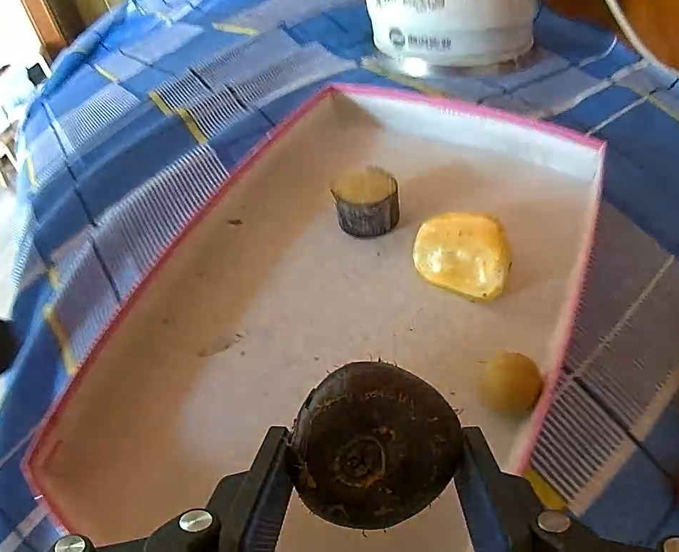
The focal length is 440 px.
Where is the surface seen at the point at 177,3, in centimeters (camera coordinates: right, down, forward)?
(-32.2, -53.7, 69.2)

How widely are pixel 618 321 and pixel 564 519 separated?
0.151 m

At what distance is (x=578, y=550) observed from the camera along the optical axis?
5.8 cm

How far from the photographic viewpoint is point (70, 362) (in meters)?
0.229

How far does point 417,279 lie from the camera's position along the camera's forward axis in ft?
0.695

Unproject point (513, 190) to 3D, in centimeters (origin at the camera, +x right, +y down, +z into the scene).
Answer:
(10.0, -5.1, 23.7)

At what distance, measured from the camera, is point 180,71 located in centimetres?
46.8

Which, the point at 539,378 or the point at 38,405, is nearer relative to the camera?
the point at 539,378

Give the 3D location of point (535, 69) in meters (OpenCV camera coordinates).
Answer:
(0.169, -0.189, 0.332)

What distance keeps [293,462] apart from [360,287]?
0.119 m

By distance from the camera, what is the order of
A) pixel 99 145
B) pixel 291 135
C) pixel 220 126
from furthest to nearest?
pixel 99 145 > pixel 220 126 > pixel 291 135

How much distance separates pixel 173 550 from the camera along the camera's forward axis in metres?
0.063

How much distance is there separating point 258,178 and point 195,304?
8.6 centimetres

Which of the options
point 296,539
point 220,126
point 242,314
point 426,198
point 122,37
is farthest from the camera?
point 122,37

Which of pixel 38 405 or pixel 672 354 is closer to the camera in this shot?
pixel 672 354

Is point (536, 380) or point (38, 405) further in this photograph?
point (38, 405)

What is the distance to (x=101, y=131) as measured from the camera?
1.247ft

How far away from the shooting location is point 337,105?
29.5 cm

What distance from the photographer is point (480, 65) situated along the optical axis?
12.72 inches

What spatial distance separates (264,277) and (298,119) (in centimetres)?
11.5

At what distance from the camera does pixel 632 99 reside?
0.289 metres

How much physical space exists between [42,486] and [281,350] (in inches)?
5.40

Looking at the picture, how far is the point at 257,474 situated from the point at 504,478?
0.184 ft
